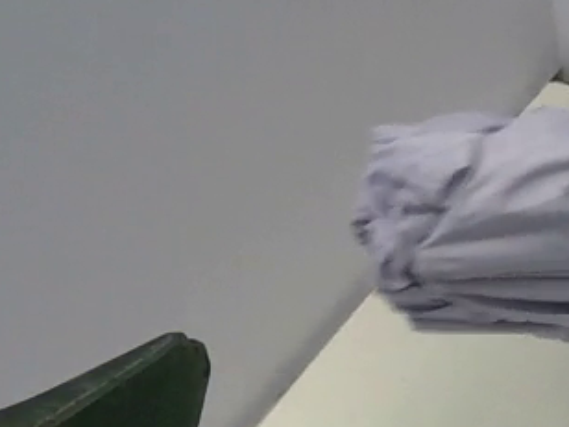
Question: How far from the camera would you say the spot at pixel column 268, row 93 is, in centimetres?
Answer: 65.1 centimetres.

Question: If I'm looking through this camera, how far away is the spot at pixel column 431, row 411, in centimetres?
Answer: 65.9 centimetres.

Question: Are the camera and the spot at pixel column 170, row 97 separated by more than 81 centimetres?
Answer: Nope.

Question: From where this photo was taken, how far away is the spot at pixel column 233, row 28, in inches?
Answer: 24.1 inches.

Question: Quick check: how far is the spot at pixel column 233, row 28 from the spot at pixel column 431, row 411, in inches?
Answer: 13.5 inches.

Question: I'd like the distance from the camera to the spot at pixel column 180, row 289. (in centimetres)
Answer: 63.6 centimetres.

